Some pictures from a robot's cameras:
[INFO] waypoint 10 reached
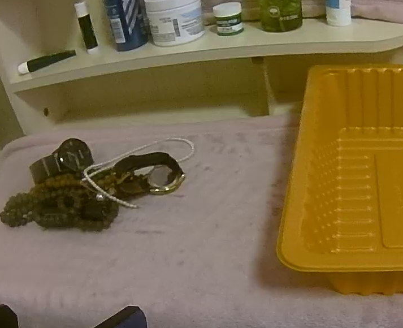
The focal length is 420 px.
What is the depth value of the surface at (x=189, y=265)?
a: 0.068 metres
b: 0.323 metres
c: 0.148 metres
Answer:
b
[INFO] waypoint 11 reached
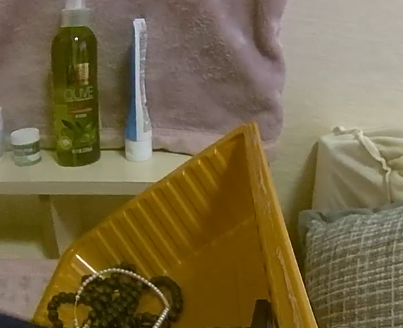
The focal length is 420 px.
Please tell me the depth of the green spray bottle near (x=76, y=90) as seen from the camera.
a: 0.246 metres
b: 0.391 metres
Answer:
b
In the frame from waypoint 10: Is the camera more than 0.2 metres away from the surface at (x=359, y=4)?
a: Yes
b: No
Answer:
a
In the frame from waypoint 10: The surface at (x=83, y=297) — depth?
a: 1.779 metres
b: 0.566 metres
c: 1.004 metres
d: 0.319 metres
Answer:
d
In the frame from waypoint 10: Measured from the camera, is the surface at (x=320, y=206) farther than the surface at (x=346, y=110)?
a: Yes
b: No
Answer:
b
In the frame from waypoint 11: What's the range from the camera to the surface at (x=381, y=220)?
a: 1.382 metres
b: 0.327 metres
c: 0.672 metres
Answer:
b
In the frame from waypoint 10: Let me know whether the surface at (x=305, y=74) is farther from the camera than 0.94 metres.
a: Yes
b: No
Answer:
b
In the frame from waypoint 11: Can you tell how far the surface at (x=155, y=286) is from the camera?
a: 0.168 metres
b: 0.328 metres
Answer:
b
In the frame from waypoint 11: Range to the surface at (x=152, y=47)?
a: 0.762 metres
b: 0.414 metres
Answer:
b
